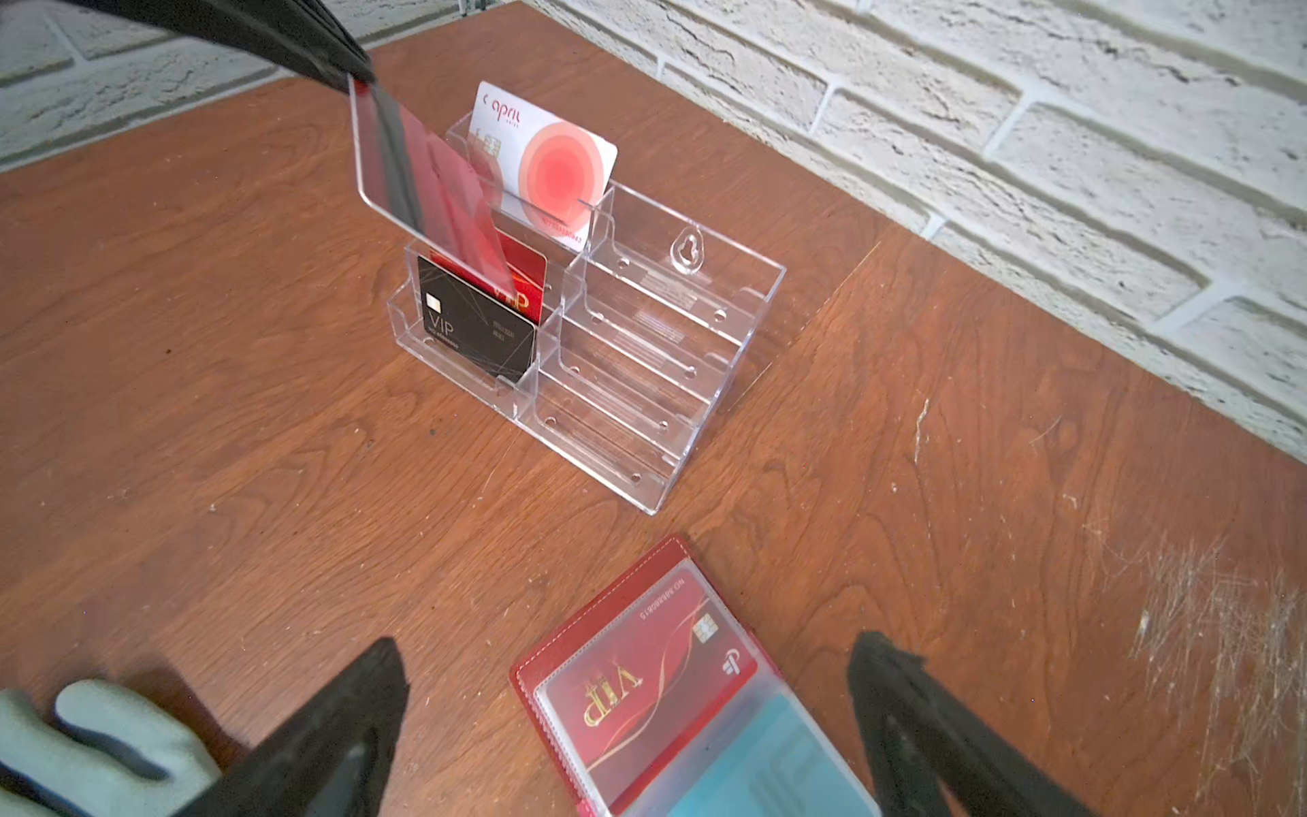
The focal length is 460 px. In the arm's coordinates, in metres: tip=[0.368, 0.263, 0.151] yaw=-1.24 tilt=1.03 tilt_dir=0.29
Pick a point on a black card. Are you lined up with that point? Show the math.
Black card: at (474, 325)
Where the gripper would land, going straight down: (600, 685)
Offset right in the picture ~ -0.083 m
Offset up in the picture ~ 0.175 m
Picture right, in the arm's axes = (cos(yaw), sin(yaw)) = (cos(-1.24), sin(-1.24)) = (0.325, -0.946)
Picture up, in the arm's axes = (-sin(yaw), cos(yaw)) = (0.946, 0.325)
Move = offset right * picture right + offset up * picture up = -0.083 * (0.325, -0.946) + 0.175 * (0.946, 0.325) = (0.139, 0.135) m
Goal = tip + move = (0.368, 0.263) + (0.139, 0.135) = (0.507, 0.398) m
Distance to move = sqrt(0.139**2 + 0.135**2) = 0.194 m
Lined up (within 0.02 m)? 0.194 >= 0.02, so no
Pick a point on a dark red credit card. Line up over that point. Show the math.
Dark red credit card: at (651, 679)
Where the gripper would land, going straight down: (600, 685)
Offset right in the picture ~ 0.023 m
Offset up in the picture ~ 0.002 m
Picture right, in the arm's axes = (cos(yaw), sin(yaw)) = (cos(-1.24), sin(-1.24)) = (0.325, -0.946)
Picture up, in the arm's axes = (-sin(yaw), cos(yaw)) = (0.946, 0.325)
Move = offset right * picture right + offset up * picture up = 0.023 * (0.325, -0.946) + 0.002 * (0.946, 0.325) = (0.009, -0.021) m
Goal = tip + move = (0.368, 0.263) + (0.009, -0.021) = (0.377, 0.242) m
Distance to move = sqrt(0.009**2 + (-0.021)**2) = 0.023 m
Lined up to begin with (within 0.02 m)? 0.023 >= 0.02, so no
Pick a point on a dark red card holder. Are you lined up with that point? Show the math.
Dark red card holder: at (559, 637)
Where the gripper would land, going straight down: (600, 685)
Offset right in the picture ~ -0.021 m
Offset up in the picture ~ 0.019 m
Picture right, in the arm's axes = (cos(yaw), sin(yaw)) = (cos(-1.24), sin(-1.24)) = (0.325, -0.946)
Picture up, in the arm's axes = (-sin(yaw), cos(yaw)) = (0.946, 0.325)
Move = offset right * picture right + offset up * picture up = -0.021 * (0.325, -0.946) + 0.019 * (0.946, 0.325) = (0.011, 0.026) m
Goal = tip + move = (0.368, 0.263) + (0.011, 0.026) = (0.379, 0.289) m
Distance to move = sqrt(0.011**2 + 0.026**2) = 0.028 m
Lined up (within 0.02 m)? 0.028 >= 0.02, so no
